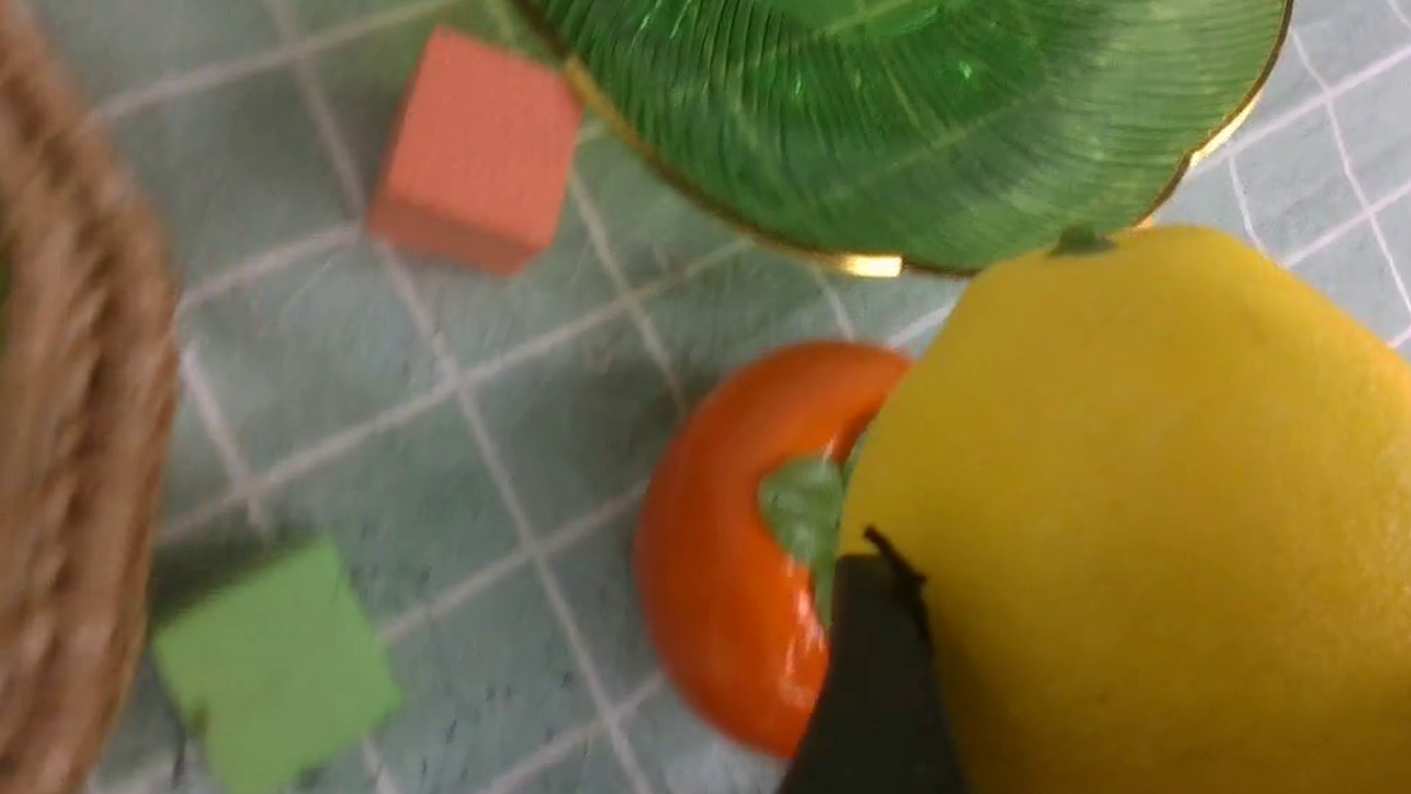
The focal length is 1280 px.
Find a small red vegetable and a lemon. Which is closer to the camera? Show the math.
Small red vegetable: at (724, 587), depth: about 26.0 cm
Lemon: at (1170, 481), depth: about 10.2 cm
Depths: 10.2 < 26.0
Answer: lemon
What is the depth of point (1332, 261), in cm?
41.5
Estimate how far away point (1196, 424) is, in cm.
10.4
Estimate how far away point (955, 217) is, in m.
0.335
